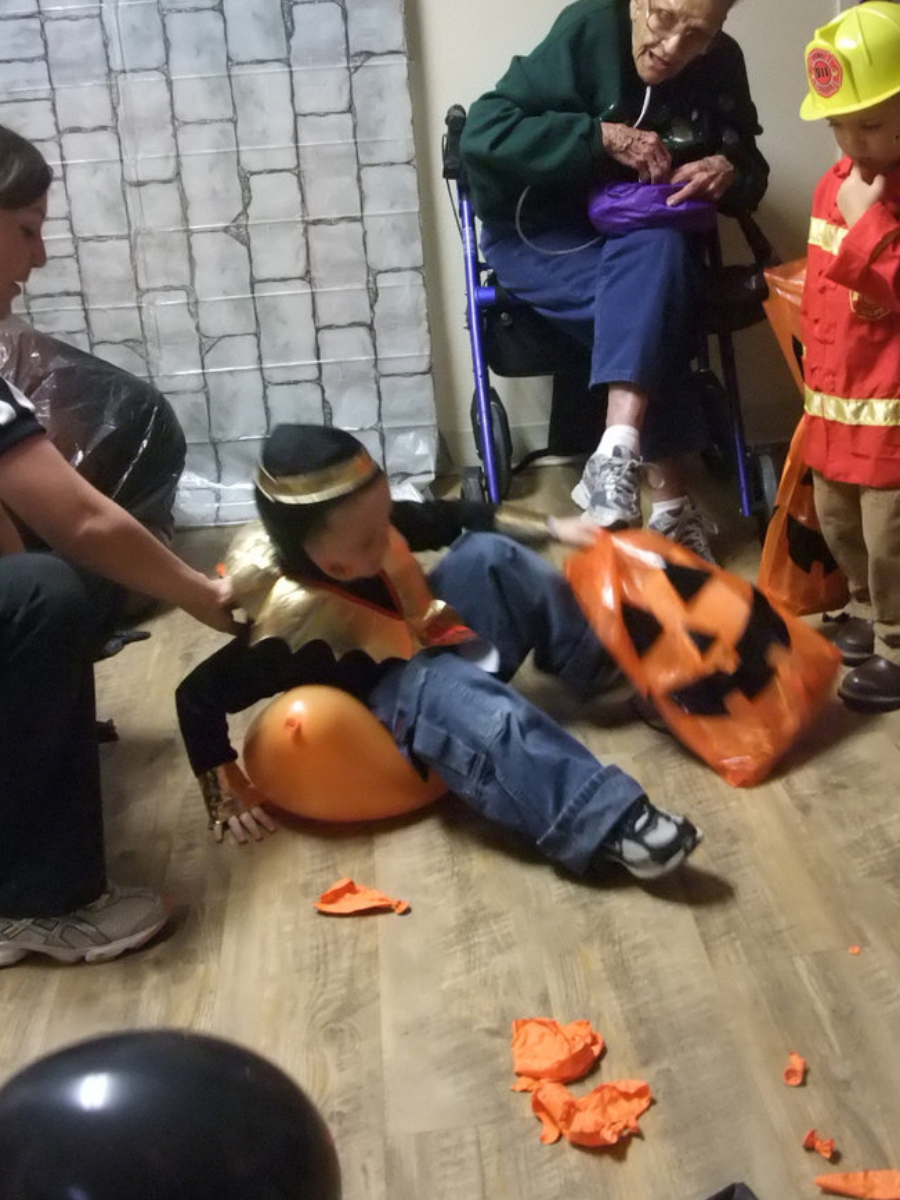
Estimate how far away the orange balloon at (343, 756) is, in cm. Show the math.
Edge pixels: (249, 782), (442, 783)
Actual size ≈ 25.3 cm
Size in pixels = √((442 − 249)² + (783 − 782)²) = 193 px
Focal length ≈ 1430 px
Depth = focal length × actual size / size in pixels = 1430 × 25.3 / 193 = 187.5 cm
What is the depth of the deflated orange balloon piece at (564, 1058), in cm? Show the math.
Edge pixels: (510, 1049), (606, 1049)
Actual size ≈ 9.6 cm
Size in pixels = 606 − 510 = 96 px
Depth = focal length × actual size / size in pixels = 1430 × 9.6 / 96 = 143.0 cm
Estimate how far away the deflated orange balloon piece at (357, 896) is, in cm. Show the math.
Edge pixels: (314, 905), (410, 905)
Actual size ≈ 11.6 cm
Size in pixels = 410 − 314 = 96 px
Depth = focal length × actual size / size in pixels = 1430 × 11.6 / 96 = 172.8 cm
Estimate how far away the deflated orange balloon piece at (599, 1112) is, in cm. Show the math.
Edge pixels: (530, 1105), (653, 1102)
Actual size ≈ 11.7 cm
Size in pixels = √((653 − 530)² + (1105 − 1102)²) = 123 px
Depth = focal length × actual size / size in pixels = 1430 × 11.7 / 123 = 136.0 cm
